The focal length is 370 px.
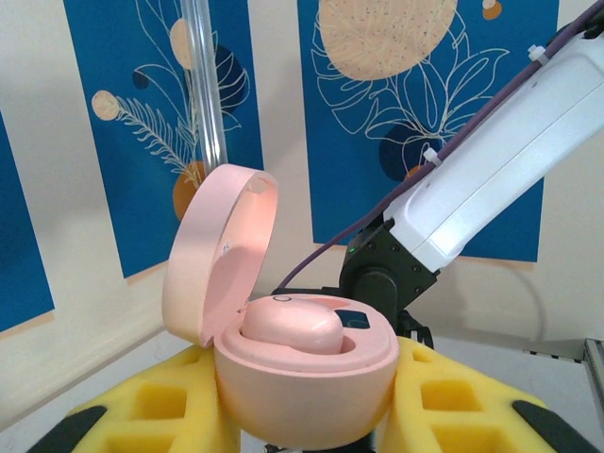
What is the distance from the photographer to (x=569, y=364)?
546 mm

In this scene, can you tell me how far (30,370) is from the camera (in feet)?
1.81

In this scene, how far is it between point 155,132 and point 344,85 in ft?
1.25

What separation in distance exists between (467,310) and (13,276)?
745 millimetres

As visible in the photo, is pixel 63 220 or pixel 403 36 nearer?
pixel 63 220

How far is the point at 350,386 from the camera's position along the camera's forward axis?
0.207 feet

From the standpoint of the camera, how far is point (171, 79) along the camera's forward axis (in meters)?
0.76

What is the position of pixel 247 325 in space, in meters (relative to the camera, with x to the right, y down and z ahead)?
(-0.011, 0.020, 0.076)

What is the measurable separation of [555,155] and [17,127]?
25.42 inches

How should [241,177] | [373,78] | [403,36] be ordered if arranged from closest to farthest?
[241,177]
[403,36]
[373,78]

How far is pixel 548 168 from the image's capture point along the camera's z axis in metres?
0.25

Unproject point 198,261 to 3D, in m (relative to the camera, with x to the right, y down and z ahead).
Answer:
(-0.019, 0.007, 0.069)

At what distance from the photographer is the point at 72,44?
0.58 m

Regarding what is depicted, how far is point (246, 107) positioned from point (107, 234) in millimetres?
386

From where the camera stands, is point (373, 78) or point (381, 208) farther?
point (373, 78)

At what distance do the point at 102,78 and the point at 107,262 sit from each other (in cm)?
31.8

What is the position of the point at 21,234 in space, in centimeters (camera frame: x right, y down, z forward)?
(-41.0, 1.2, 53.5)

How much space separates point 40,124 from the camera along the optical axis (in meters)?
0.55

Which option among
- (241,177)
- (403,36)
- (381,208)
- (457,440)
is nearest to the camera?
(457,440)

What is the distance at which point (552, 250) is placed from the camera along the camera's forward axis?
0.60m

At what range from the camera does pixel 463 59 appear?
23.24 inches

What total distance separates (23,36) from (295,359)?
26.57 inches
